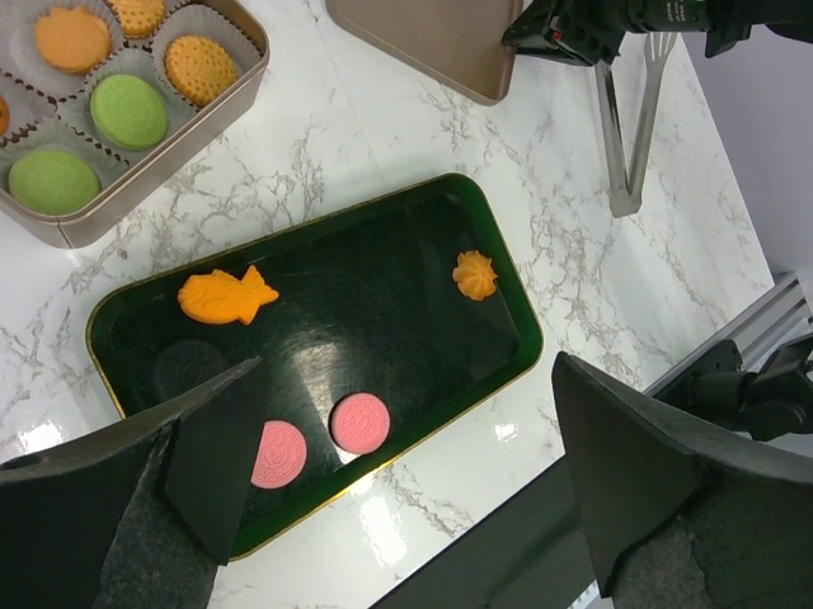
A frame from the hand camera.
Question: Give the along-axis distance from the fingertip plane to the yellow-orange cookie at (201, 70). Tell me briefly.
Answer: Close to 25.7 cm.

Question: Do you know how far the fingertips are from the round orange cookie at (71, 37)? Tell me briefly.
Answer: Approximately 31.5 cm.

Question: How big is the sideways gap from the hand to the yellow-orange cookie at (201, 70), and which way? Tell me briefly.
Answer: Roughly 14.2 cm left for the yellow-orange cookie at (201, 70).

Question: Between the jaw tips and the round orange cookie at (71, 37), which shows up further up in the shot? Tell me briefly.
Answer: In the shot, the round orange cookie at (71, 37) appears further up.

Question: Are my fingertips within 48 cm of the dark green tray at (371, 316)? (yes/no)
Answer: yes

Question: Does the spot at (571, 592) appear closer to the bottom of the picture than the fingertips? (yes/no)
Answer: Yes.

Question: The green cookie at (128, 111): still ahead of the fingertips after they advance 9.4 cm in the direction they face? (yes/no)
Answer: yes

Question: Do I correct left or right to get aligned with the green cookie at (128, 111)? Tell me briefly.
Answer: Left, as far as I can tell.

